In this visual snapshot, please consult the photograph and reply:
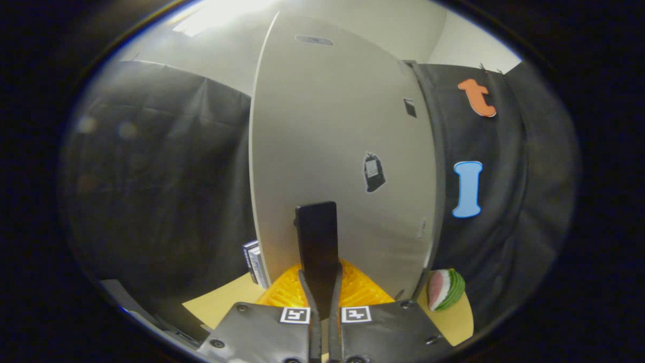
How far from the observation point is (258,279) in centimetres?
66.0

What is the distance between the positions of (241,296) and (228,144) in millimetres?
904

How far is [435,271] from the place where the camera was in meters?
0.58

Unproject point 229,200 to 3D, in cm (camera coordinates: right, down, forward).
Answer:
(-51.1, 11.4, 85.5)

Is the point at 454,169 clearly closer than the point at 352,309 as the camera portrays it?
No

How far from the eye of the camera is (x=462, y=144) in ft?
1.99

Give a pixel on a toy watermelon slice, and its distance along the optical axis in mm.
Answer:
(445,289), 384 mm

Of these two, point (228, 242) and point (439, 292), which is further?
point (228, 242)

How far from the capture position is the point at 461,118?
587mm

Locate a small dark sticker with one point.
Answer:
(374, 173)

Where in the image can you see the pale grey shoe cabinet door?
(342, 114)

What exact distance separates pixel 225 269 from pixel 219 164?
0.68 metres

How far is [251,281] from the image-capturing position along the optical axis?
692 mm

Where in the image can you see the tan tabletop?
[219, 305]

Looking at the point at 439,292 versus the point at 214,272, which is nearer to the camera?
the point at 439,292

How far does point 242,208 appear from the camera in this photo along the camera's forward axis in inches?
35.99

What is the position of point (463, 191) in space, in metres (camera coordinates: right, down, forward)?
(0.660, 0.044, 0.625)

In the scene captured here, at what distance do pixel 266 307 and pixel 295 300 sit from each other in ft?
0.07

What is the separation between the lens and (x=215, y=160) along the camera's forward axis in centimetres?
80.5

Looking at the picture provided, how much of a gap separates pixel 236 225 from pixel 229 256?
212mm

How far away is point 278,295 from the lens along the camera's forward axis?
80 mm
